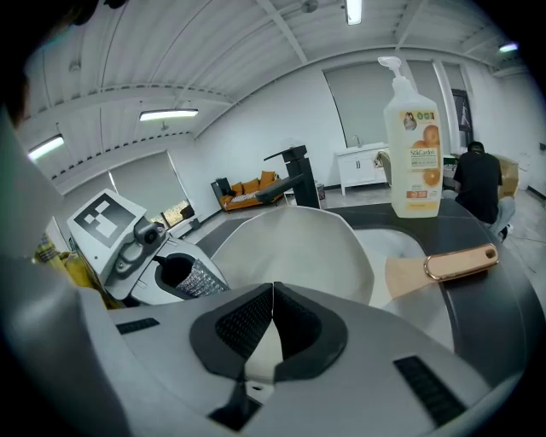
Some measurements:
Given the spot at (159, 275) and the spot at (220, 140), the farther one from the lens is the spot at (220, 140).
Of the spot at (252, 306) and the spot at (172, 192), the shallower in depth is the spot at (252, 306).
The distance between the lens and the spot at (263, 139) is 2.8 m.
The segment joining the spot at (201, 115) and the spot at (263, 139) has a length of 1.8 m.
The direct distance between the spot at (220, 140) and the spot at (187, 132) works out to 1.2 m.
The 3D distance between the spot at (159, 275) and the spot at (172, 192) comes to 4.1 m.
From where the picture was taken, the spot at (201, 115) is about 2.5 m away.
